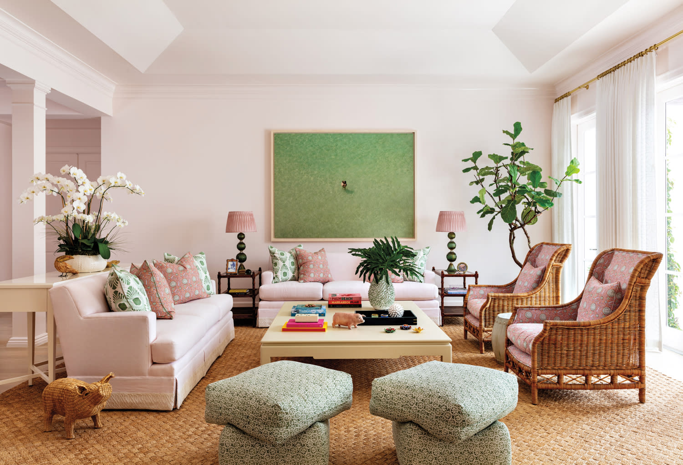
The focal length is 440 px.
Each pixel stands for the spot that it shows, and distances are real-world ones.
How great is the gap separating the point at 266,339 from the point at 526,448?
1.65 m

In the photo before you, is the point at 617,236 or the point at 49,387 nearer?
the point at 49,387

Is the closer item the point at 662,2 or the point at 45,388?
the point at 45,388

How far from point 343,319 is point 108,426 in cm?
161

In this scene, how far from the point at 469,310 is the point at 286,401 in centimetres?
290

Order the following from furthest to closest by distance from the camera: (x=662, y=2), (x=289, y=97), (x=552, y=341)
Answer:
(x=289, y=97)
(x=662, y=2)
(x=552, y=341)

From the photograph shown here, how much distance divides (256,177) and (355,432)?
404 cm

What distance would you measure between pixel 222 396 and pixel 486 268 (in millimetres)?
4653

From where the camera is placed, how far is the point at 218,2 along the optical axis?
4.31 meters

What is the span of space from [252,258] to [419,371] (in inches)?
157

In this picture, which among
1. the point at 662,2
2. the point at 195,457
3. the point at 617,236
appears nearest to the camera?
the point at 195,457

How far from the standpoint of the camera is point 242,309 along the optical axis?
5.70 metres

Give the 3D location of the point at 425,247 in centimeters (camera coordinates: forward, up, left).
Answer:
(587, -20, -112)

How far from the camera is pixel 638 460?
2186 mm

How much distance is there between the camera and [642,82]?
3975mm

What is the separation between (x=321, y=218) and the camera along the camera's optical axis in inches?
231

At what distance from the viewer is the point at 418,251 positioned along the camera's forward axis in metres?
5.33

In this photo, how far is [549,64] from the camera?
16.4 ft

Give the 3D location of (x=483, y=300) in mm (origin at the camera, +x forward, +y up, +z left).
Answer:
(4328, -672, -1391)

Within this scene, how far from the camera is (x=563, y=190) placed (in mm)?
5504

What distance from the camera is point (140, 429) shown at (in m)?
2.54

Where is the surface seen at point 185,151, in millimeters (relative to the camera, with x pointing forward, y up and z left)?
(5844, 1076, 2064)

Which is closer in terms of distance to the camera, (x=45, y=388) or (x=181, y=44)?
(x=45, y=388)
